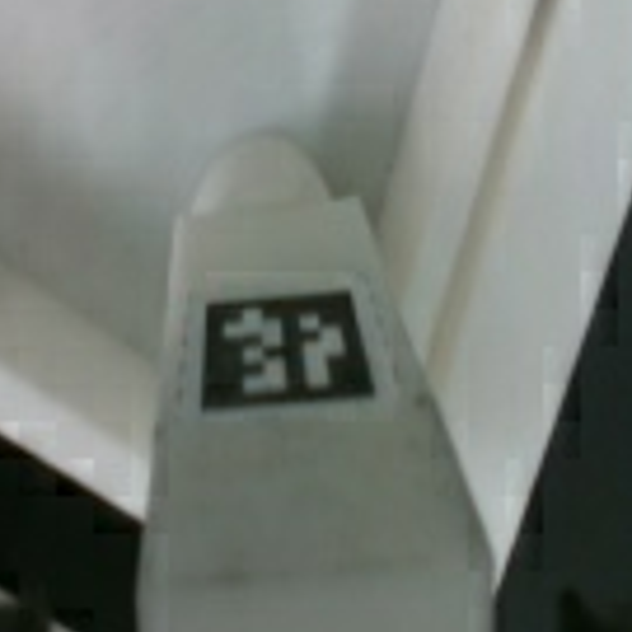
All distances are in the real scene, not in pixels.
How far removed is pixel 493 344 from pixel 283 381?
59mm

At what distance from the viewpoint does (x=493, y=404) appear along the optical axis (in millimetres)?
136

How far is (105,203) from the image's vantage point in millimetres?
146

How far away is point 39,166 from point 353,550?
0.330 feet

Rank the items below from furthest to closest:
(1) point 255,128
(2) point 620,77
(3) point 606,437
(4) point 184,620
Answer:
(3) point 606,437 → (1) point 255,128 → (2) point 620,77 → (4) point 184,620

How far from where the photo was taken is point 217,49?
14.3 centimetres

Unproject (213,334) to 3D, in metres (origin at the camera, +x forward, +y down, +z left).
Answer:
(0.095, 0.001, 0.013)

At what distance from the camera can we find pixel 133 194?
0.480 feet

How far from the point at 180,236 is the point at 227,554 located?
5.8 centimetres

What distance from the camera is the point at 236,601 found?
63 mm

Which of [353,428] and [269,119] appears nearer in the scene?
[353,428]

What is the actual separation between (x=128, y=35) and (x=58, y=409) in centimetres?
4.3

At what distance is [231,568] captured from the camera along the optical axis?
6.5 cm

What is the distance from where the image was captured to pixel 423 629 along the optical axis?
0.066 m

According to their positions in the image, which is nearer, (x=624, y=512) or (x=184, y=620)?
(x=184, y=620)

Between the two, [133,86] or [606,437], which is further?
[606,437]

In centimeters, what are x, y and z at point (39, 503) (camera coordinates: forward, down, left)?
(16.1, 2.3, 6.1)

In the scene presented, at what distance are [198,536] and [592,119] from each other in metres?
0.088

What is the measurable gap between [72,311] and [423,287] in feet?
0.234

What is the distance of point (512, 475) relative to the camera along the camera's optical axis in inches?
5.47

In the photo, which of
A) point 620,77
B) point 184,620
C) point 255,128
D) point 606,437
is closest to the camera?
point 184,620

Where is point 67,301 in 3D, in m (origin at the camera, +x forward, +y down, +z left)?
(0.149, -0.002, 0.051)

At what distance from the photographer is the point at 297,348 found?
92 mm
